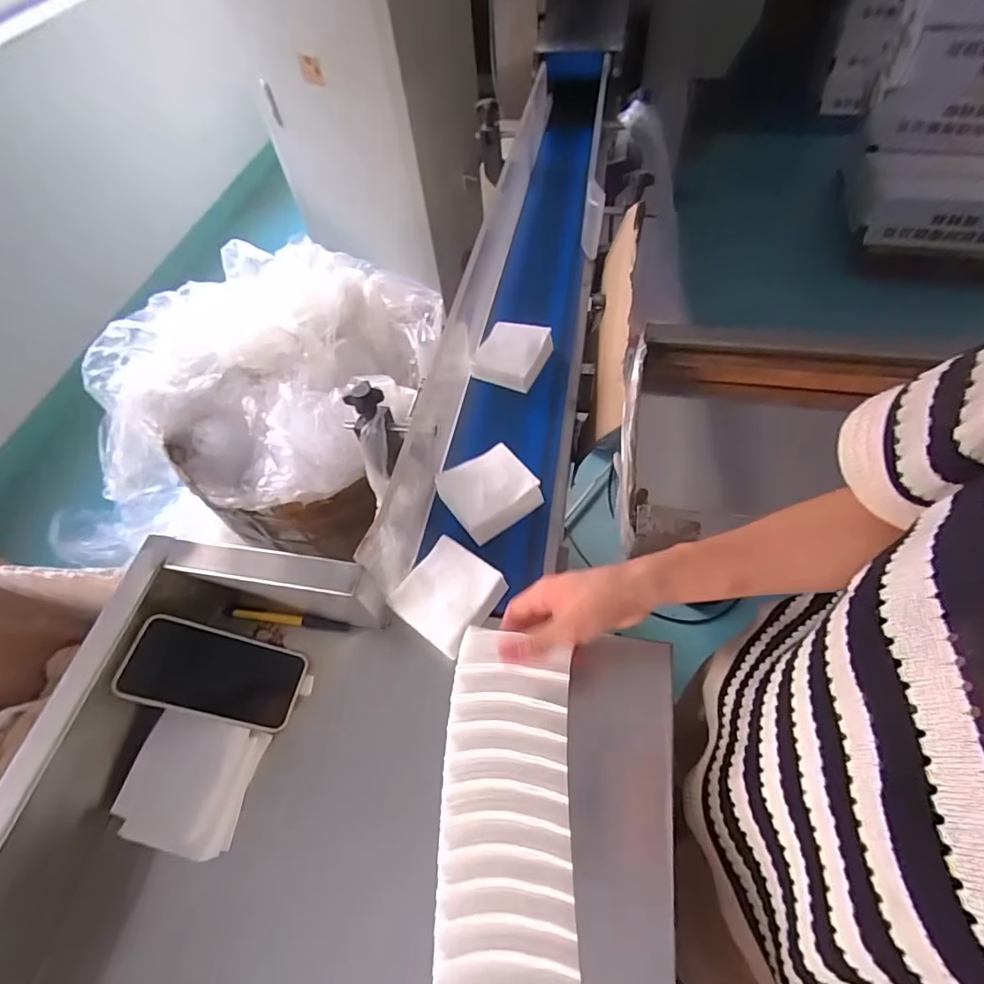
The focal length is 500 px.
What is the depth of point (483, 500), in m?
0.576
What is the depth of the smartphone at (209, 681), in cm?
47.6
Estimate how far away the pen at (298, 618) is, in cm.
54.6
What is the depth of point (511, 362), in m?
0.704
